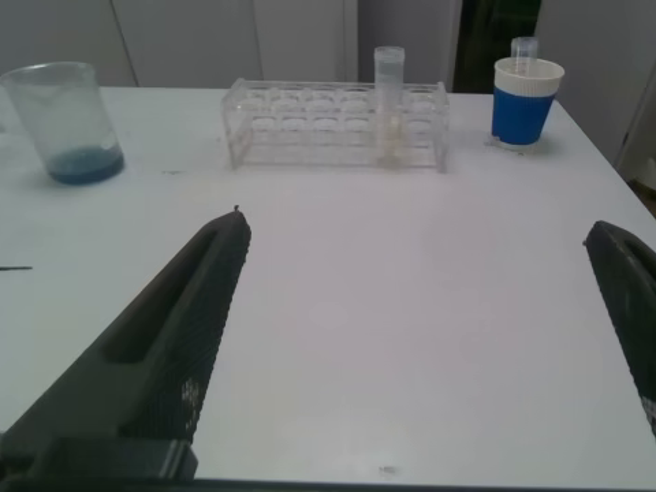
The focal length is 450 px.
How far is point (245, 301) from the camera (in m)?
0.338
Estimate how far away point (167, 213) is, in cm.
42.4
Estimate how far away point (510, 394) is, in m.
0.280
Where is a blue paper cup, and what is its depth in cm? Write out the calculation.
Pixel: (528, 77)
Edge pixels: (525, 148), (530, 60)
Size in the image = √((530 - 525)² + (148 - 60)²) = 88 px
Actual size ≈ 10.2 cm
Depth = focal length × actual size / size in the image = 450 × 10.2 / 88 = 52.2 cm
